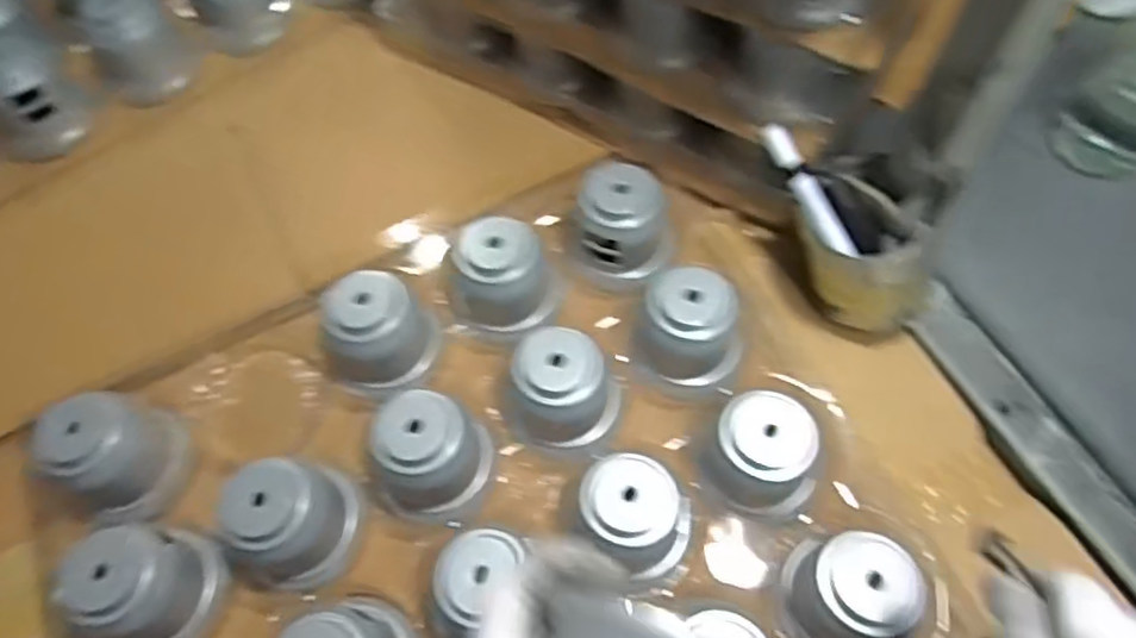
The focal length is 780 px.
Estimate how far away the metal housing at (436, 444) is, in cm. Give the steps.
Opposite edges: (426, 389), (426, 515)
True size: about 8.8 cm
Size in pixels = 515 - 389 = 126 px
Distance from the camera = focal length * true size / size in pixels = 780 * 8.8 / 126 = 54.5 cm
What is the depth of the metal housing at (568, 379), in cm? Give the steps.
Opposite edges: (561, 326), (561, 446)
True size: about 8.8 cm
Size in pixels = 446 - 326 = 120 px
Distance from the camera = focal length * true size / size in pixels = 780 * 8.8 / 120 = 57.2 cm
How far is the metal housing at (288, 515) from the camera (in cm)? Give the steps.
Opposite edges: (215, 519), (360, 519)
True size: about 10.1 cm
Size in pixels = 360 - 215 = 145 px
Distance from the camera = focal length * true size / size in pixels = 780 * 10.1 / 145 = 54.3 cm
